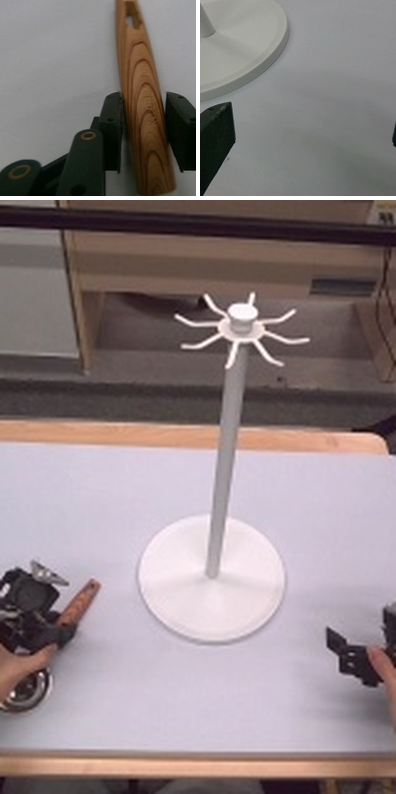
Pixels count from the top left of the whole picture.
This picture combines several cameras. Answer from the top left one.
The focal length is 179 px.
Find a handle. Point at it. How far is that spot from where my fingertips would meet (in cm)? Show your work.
Where the fingertips would meet: pixel (140, 109), depth ≈ 11.4 cm
Handle: pixel (144, 118), depth ≈ 8.5 cm
Ahead = object depth − fingertip depth = 8.5 − 11.4 = -2.9 cm
Right of the fingertips ≈ 0.0 cm
Down from the fingertips ≈ 0.2 cm
Total distance = √(ahead² + right² + down²) = √((-2.9)² + 0.0² + 0.2²) = 2.9 cm
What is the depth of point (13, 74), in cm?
11.7
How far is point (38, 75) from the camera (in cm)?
11.7
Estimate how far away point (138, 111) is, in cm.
8.6
